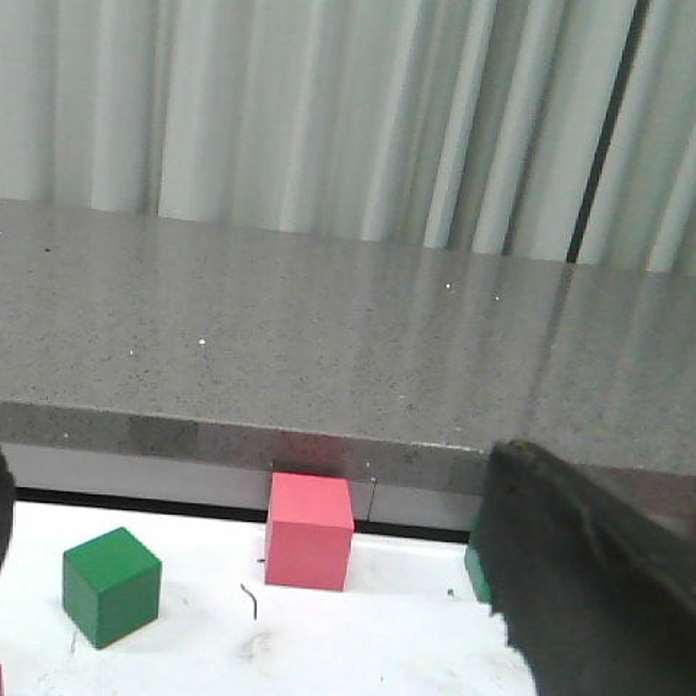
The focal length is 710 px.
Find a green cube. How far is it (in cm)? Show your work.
Pixel: (110, 572)
Edge pixels: (66, 608), (160, 561)
Apparent size = sqrt((160 - 66)**2 + (608 - 561)**2) = 105 px
Physical size ~ 7.2 cm
Distance from the camera = focal length * physical size / apparent size = 710 * 7.2 / 105 = 48.7 cm
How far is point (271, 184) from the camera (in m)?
1.154
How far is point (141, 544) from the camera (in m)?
0.489
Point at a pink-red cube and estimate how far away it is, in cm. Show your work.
Pixel: (311, 521)
Edge pixels: (303, 586), (315, 476)
Apparent size = sqrt((315 - 303)**2 + (586 - 476)**2) = 111 px
Physical size ~ 8.0 cm
Distance from the camera = focal length * physical size / apparent size = 710 * 8.0 / 111 = 51.2 cm
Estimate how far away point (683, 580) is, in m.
0.068
